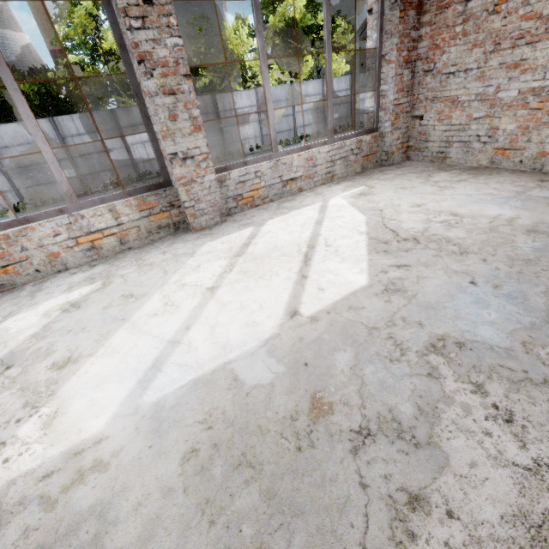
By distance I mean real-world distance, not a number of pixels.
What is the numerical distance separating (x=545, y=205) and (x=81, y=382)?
206 inches

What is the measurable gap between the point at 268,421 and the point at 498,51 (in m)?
6.21

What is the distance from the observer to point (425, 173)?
17.1ft

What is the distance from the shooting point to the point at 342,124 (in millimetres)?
22719

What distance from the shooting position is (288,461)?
140cm

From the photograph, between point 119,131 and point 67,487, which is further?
point 119,131

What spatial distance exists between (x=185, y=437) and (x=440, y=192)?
183 inches

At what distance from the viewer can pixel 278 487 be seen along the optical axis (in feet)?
4.30

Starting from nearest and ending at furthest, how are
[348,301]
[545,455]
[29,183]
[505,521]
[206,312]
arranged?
1. [505,521]
2. [545,455]
3. [348,301]
4. [206,312]
5. [29,183]

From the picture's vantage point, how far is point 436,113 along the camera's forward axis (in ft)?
17.6

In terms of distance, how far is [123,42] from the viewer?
3.30 m

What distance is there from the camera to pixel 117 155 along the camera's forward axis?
51.4 feet

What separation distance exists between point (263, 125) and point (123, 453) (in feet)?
69.0

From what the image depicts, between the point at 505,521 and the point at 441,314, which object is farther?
the point at 441,314

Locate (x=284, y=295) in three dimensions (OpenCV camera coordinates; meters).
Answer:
(0.09, 0.20, 2.60)

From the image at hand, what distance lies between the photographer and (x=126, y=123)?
50.3 ft

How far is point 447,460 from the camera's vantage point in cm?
130

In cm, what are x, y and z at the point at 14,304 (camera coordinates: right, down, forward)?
(-305, 36, 321)

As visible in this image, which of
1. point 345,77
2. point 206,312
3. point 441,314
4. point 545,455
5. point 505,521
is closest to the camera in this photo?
point 505,521

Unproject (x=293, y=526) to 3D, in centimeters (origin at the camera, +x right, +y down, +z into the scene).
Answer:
(8, 108, 118)

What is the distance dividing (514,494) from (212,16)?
96.8 m

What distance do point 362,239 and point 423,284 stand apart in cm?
105

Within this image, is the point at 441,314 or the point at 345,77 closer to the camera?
the point at 441,314
